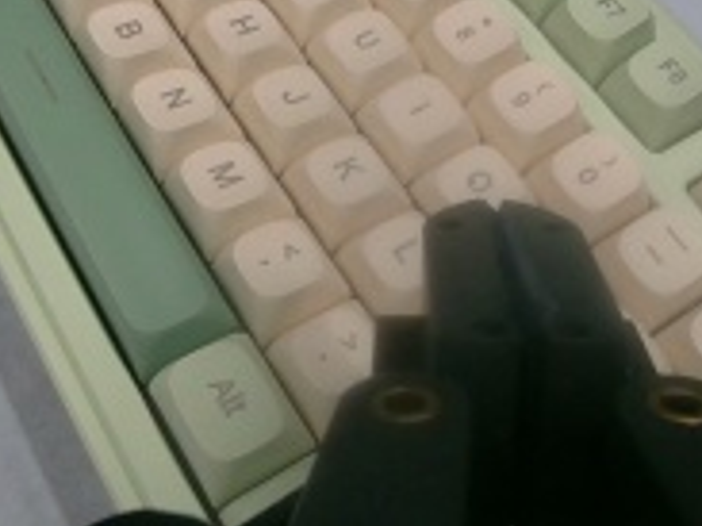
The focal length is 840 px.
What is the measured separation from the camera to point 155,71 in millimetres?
159

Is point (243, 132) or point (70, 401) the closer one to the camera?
point (70, 401)

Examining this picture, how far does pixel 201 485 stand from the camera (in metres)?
0.132

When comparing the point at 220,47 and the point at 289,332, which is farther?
the point at 220,47

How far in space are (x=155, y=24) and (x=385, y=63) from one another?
44 millimetres

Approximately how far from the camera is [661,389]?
72 mm

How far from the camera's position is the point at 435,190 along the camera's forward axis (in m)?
0.148

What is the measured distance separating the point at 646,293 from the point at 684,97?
4.2cm

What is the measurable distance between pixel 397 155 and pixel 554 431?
8.5 centimetres

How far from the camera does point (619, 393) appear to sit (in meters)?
0.074

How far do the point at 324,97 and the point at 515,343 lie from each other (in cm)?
8.8

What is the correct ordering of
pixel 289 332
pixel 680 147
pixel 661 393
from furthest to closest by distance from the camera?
pixel 680 147
pixel 289 332
pixel 661 393

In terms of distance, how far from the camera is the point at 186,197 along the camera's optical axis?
0.145 meters

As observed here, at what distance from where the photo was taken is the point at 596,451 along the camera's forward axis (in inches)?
2.99

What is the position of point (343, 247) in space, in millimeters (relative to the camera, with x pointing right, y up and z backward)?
(-1, 3, -144)

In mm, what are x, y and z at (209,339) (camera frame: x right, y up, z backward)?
(-22, -12, -135)

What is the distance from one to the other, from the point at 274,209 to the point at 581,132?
0.058 metres

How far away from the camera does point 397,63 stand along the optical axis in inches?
6.28

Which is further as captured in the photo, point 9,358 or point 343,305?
point 9,358

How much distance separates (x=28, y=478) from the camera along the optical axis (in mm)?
149

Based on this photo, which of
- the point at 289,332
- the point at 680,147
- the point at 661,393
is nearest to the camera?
the point at 661,393

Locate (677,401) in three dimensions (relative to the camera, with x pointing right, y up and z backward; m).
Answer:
(0.029, -0.012, -0.071)

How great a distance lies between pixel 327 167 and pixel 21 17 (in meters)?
0.066
